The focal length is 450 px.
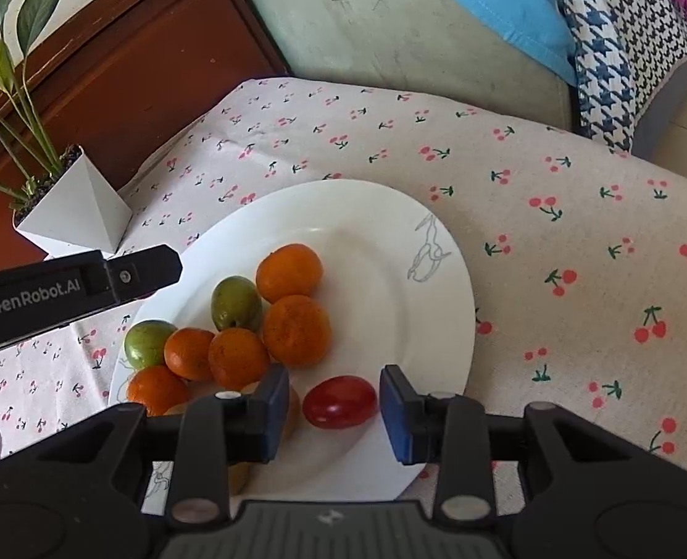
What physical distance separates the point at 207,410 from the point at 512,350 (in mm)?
128

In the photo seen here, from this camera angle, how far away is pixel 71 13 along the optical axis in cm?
58.9

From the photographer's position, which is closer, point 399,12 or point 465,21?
point 465,21

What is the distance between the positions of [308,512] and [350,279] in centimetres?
17.1

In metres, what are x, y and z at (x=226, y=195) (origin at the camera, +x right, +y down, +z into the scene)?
(-0.087, -0.063, 0.333)

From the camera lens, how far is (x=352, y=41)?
37.2 centimetres

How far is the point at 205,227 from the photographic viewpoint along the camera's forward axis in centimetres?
32.1

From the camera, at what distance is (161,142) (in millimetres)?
441

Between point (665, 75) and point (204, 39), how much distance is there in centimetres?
53.1

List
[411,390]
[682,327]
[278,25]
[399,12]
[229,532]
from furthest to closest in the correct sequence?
[278,25], [399,12], [682,327], [411,390], [229,532]

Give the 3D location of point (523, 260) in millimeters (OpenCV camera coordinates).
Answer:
(80, -8, 195)

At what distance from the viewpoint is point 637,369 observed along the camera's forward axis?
0.482 feet

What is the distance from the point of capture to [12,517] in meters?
0.045

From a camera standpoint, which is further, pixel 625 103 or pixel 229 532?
pixel 625 103

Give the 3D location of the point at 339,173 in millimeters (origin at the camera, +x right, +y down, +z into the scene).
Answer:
(-3, -66, 283)

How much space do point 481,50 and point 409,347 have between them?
21.1cm

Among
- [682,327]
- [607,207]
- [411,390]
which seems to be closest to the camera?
[411,390]

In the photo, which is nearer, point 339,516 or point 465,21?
point 339,516

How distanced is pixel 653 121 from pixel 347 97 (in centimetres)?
42.2

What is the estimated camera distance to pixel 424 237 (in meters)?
0.208

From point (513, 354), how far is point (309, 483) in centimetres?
9.5

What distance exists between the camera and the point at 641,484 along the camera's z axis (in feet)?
0.184

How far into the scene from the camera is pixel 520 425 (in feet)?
0.292
